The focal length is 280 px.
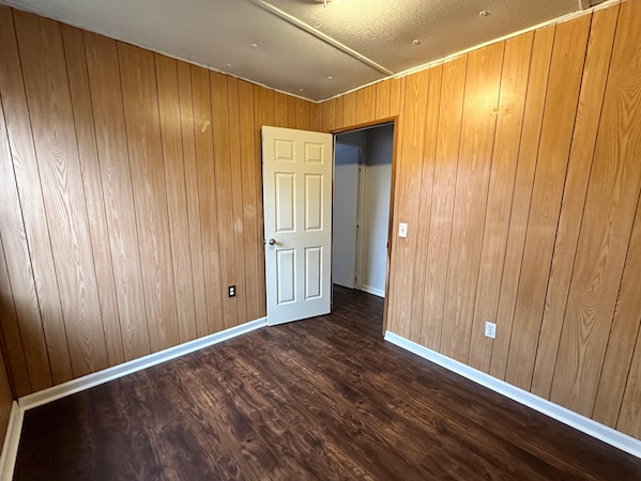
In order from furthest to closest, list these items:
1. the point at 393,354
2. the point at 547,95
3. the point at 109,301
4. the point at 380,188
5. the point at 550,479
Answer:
the point at 380,188 → the point at 393,354 → the point at 109,301 → the point at 547,95 → the point at 550,479

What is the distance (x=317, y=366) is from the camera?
2273mm

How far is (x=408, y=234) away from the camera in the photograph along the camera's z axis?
8.19ft

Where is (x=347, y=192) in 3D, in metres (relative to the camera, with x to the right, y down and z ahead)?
(0.40, -0.70, 4.13)

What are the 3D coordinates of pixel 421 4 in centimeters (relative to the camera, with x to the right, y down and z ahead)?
(55, -128, 154)

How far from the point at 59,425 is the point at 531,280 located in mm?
3098

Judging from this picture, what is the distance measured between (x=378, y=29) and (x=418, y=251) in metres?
1.65

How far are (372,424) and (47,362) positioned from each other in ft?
7.13

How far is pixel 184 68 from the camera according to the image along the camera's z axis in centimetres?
222

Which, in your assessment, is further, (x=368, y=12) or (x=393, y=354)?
(x=393, y=354)

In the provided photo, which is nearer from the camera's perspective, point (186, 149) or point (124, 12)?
point (124, 12)

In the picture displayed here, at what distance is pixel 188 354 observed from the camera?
7.93 feet

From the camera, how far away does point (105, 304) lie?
2002mm

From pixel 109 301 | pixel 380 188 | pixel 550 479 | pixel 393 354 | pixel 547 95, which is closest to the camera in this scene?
pixel 550 479

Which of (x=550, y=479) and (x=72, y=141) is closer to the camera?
(x=550, y=479)

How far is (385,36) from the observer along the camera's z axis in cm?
185

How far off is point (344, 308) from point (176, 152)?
249 cm

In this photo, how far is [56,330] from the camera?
1.83 m

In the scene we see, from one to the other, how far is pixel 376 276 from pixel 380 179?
1381 millimetres

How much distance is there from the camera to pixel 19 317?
1693mm

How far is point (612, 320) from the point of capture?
1577mm

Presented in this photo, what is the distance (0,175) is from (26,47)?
765mm

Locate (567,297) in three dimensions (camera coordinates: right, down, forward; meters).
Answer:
(1.51, 0.35, 1.71)
